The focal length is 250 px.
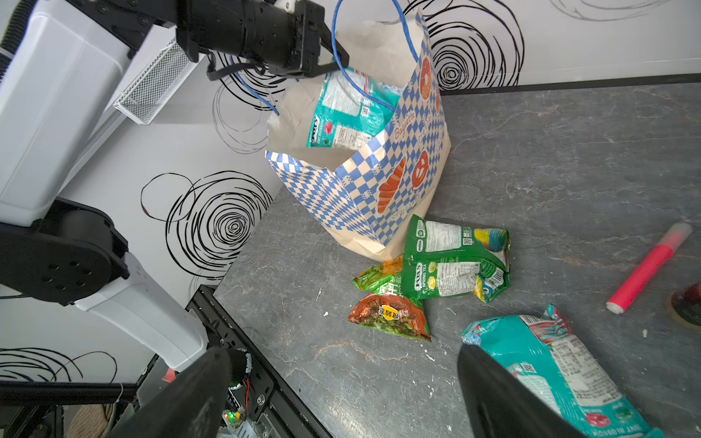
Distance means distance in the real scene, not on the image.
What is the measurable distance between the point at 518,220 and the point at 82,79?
55.4cm

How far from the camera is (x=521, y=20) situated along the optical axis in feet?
1.524

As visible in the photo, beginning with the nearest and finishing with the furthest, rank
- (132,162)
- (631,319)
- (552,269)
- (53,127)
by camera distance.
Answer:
(53,127)
(631,319)
(552,269)
(132,162)

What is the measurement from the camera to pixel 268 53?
0.927 ft

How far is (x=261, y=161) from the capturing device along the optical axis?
78.3 centimetres

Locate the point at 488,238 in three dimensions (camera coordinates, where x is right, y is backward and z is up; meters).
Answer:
(0.218, -0.366, -0.030)

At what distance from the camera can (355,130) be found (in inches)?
14.85

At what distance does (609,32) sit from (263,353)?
84.1 cm

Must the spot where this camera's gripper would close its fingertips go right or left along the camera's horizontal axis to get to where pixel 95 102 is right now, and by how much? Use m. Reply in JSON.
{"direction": "left", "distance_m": 0.217}

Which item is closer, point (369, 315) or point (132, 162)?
point (369, 315)

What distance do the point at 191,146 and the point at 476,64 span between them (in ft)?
2.376

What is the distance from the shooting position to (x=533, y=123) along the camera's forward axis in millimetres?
467

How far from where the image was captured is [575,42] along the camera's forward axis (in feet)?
1.462

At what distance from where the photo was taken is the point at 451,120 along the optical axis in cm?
56.5

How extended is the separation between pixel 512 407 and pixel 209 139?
76.3 cm

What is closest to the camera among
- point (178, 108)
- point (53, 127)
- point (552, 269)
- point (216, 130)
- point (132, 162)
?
point (53, 127)

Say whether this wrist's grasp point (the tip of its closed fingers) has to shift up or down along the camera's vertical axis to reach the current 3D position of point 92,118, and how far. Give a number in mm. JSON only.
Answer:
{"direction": "up", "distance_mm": 134}

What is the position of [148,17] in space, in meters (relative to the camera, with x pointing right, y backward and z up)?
(-0.168, -0.212, 0.162)

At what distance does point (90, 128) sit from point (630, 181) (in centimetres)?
66.0

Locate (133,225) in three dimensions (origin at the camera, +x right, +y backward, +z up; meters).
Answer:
(-0.502, -0.587, -0.019)

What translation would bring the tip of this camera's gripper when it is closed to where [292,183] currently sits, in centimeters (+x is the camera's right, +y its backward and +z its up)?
(-7.4, -27.0, 9.7)

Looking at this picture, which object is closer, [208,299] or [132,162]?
[132,162]

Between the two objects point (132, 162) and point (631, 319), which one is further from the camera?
point (132, 162)

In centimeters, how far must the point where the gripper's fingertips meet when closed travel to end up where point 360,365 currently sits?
36.8

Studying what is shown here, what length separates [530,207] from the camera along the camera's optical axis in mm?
400

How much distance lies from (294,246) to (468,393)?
0.562 metres

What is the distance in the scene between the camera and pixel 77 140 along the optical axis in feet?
0.725
